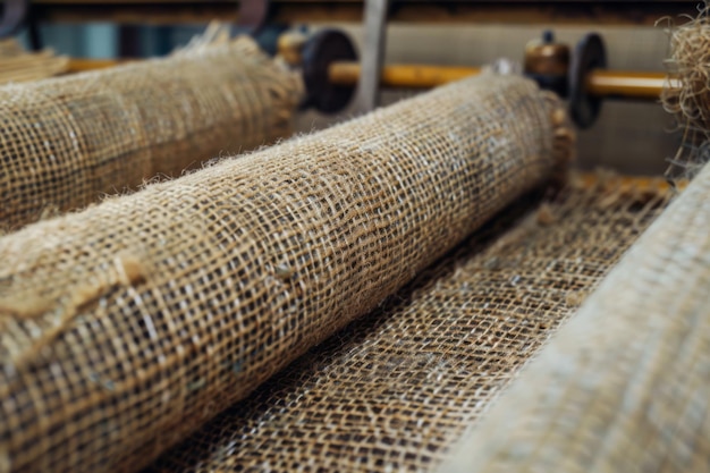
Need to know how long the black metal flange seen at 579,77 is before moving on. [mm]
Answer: Around 122 mm.
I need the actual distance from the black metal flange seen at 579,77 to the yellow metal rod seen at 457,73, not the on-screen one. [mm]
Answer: Around 183 mm.
